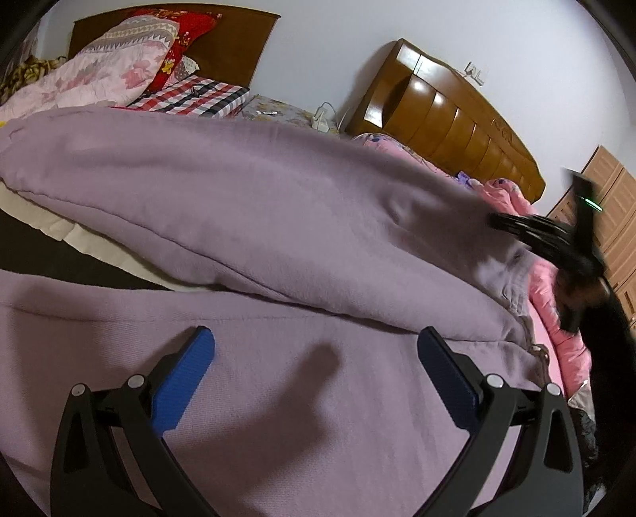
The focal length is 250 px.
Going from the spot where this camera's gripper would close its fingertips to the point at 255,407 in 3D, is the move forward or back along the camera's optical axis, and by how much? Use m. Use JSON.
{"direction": "back", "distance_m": 0.031}

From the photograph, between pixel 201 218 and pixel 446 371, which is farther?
pixel 201 218

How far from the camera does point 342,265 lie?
155 millimetres

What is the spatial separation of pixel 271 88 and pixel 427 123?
0.856 metres

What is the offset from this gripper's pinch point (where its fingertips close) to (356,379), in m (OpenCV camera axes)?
(0.024, 0.034, 0.001)

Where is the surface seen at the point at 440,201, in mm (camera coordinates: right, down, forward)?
(136, -66, 240)

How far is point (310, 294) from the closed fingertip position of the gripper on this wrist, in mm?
18

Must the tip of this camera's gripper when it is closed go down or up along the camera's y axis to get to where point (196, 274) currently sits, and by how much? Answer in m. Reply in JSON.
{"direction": "up", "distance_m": 0.028}

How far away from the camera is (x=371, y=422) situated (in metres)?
0.116

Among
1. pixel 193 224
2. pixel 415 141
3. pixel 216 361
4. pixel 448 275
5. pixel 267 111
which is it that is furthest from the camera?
pixel 415 141

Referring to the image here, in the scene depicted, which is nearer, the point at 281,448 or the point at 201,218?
the point at 281,448

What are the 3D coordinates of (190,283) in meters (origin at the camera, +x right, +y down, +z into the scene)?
(-0.070, 0.012, 0.125)

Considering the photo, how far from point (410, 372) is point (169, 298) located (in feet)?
0.515

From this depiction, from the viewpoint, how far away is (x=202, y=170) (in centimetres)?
17.3

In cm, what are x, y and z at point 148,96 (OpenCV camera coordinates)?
(-62.9, -61.7, 60.2)

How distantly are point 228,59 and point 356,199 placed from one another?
1.272 metres

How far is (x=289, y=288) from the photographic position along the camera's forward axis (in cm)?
13.4

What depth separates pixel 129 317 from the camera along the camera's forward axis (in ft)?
0.313

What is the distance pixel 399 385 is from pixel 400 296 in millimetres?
60

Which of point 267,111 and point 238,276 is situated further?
point 267,111

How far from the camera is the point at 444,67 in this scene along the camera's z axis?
0.892m

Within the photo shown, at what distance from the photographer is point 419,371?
151 mm

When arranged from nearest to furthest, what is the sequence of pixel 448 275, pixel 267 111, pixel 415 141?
pixel 448 275, pixel 267 111, pixel 415 141

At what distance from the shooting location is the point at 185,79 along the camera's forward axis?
804 mm

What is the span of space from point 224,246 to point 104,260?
78 millimetres

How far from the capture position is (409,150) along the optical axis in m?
1.075

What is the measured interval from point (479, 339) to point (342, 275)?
0.167 metres
